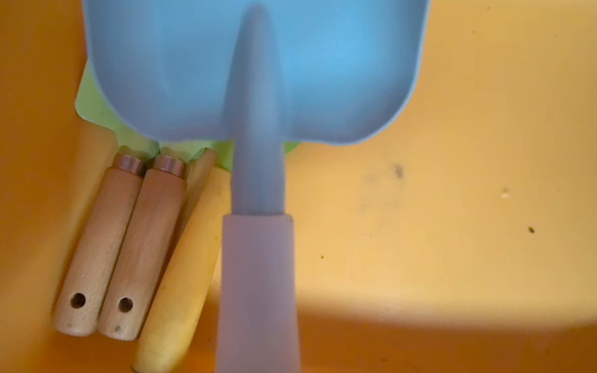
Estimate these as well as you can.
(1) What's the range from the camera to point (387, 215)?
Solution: 19 cm
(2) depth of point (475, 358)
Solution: 19 cm
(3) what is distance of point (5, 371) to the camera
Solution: 11 cm
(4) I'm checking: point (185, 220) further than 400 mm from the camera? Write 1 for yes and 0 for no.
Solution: 0
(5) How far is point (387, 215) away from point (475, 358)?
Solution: 9 cm
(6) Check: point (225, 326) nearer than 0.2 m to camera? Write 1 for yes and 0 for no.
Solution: 1
